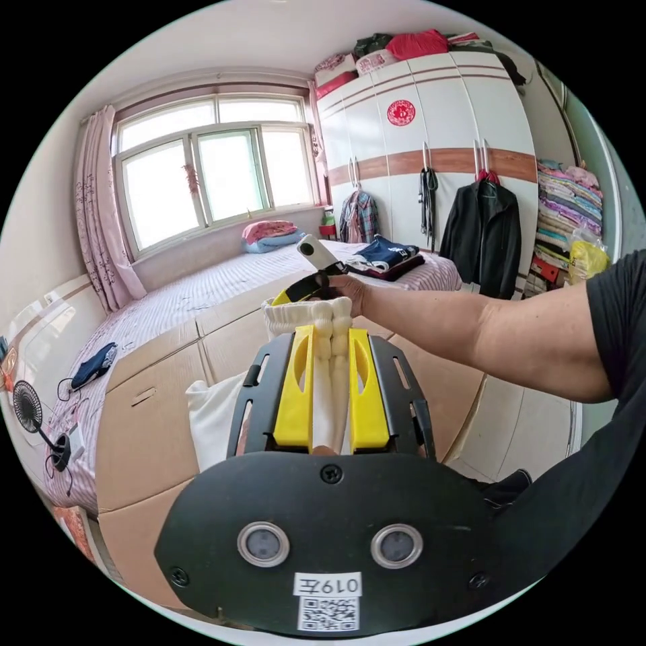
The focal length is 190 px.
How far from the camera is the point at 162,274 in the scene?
2341 mm

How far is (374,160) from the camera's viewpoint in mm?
2205

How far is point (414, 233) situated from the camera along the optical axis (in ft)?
7.87

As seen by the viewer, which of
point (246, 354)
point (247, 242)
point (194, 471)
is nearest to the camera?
point (194, 471)

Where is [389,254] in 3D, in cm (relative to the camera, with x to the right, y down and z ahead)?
(40.8, -47.8, 113.3)

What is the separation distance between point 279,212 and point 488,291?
3.61 m

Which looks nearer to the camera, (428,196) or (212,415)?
(212,415)

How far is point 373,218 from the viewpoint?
8.751 feet

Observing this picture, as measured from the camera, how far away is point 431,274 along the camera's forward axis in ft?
3.76

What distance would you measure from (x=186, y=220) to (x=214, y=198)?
651mm

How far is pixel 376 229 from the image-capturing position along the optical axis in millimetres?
2763

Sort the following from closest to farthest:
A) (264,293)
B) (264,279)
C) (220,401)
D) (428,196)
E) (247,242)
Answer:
1. (220,401)
2. (264,293)
3. (264,279)
4. (428,196)
5. (247,242)

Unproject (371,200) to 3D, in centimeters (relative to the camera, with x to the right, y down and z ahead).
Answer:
(70.7, -200.0, 254.5)

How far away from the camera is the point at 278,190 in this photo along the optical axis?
3251mm

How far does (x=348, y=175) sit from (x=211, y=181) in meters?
2.52

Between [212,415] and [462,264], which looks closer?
[212,415]

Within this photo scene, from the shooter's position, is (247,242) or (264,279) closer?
(264,279)

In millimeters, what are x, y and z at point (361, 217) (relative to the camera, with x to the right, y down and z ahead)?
(564, -1752, 2688)

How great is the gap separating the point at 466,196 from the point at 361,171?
72.16 inches

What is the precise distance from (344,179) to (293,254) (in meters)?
2.08

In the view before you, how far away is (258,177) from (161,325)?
345.3 cm

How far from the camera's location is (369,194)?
2.64 meters

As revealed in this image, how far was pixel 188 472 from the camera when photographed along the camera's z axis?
30.6 centimetres
